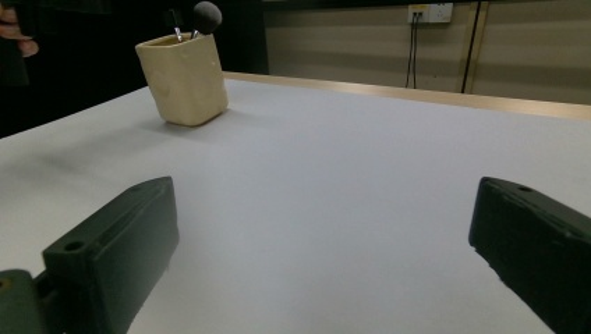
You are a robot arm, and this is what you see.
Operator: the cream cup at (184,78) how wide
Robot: approx. 3.9 in
